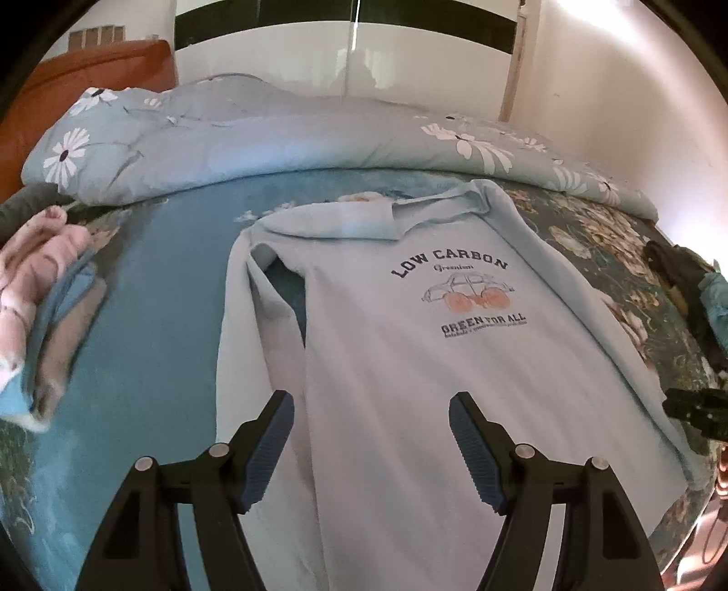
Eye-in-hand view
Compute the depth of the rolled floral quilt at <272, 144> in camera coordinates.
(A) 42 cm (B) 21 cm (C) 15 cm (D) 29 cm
A
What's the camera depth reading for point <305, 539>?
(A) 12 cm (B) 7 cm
A
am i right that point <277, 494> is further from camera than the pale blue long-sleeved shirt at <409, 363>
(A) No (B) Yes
A
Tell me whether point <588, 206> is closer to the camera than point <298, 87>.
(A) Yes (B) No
A
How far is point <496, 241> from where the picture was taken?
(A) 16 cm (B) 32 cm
B
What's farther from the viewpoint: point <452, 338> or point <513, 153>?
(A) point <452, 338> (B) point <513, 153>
B
